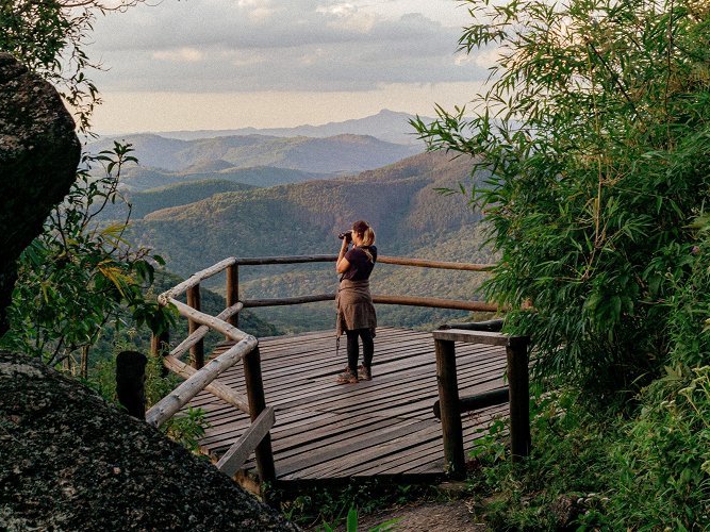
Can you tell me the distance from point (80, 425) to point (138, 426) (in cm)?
13

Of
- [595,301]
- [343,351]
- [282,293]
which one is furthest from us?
[282,293]

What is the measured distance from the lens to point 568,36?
4.45 metres

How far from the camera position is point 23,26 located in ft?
15.4

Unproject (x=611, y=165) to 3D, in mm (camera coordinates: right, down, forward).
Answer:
(1219, -478, 3980)

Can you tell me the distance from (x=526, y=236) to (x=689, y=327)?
1.11 m

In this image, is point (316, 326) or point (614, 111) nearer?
point (614, 111)

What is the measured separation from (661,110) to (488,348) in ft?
17.2

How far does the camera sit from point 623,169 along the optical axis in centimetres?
397

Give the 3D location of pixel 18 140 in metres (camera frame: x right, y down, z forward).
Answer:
(-0.96, -0.36, 2.40)

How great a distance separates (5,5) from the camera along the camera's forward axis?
4.43 metres

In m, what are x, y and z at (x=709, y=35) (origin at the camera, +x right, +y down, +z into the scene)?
(1.73, -1.12, 4.08)

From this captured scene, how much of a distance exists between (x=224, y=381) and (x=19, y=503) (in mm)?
6334

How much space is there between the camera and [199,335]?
7.55 metres

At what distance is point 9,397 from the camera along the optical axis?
1777 mm

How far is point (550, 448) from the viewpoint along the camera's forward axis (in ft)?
15.3

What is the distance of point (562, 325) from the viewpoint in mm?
4135

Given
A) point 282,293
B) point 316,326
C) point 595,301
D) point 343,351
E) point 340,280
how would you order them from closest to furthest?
1. point 595,301
2. point 340,280
3. point 343,351
4. point 316,326
5. point 282,293

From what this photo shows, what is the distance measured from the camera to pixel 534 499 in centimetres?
423

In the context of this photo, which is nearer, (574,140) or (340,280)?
(574,140)

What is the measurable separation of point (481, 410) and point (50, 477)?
5.13 m

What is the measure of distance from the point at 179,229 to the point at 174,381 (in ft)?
237

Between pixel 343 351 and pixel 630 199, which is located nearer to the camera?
pixel 630 199
